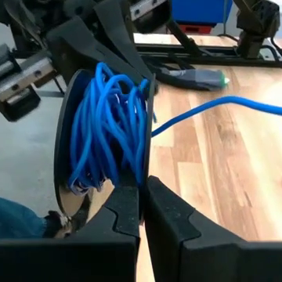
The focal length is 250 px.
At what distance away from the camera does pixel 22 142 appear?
149.2cm

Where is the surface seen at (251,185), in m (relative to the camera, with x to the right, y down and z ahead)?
(0.178, 0.072, 0.430)

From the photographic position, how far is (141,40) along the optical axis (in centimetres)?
76.7

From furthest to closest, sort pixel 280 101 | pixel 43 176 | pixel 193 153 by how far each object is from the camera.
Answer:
pixel 43 176 > pixel 280 101 > pixel 193 153

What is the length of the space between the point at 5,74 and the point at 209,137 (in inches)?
15.78

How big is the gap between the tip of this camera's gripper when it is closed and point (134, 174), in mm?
10

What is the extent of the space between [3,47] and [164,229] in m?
0.179

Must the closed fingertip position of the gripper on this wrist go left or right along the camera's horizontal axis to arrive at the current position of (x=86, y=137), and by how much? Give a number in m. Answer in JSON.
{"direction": "left", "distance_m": 0.024}

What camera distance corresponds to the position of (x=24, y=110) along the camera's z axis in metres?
0.195

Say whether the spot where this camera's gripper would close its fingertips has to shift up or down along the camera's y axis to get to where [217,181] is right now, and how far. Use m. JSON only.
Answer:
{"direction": "down", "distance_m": 0.047}

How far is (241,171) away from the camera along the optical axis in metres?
0.450

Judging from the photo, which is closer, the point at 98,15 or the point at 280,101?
the point at 98,15

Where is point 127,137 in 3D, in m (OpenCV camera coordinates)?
(-0.006, -0.002, 0.111)

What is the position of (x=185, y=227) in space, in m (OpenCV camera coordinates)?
(0.011, 0.021, 0.063)

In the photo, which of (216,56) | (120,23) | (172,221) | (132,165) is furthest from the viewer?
(216,56)

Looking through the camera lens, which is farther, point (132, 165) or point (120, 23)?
point (120, 23)

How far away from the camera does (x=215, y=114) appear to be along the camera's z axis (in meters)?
0.554

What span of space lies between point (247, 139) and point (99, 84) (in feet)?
1.475

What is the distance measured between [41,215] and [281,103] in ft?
3.502

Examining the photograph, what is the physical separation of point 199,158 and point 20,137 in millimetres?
1358

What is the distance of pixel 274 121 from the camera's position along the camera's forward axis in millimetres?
551

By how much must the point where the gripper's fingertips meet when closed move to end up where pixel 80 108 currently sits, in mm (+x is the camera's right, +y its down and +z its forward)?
(-29, -35, 7)

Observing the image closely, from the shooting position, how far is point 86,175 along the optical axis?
0.377 feet

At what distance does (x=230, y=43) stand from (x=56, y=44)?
71.7 centimetres

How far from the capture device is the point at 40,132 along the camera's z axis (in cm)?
156.1

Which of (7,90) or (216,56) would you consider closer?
(7,90)

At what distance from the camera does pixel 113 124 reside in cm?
10.9
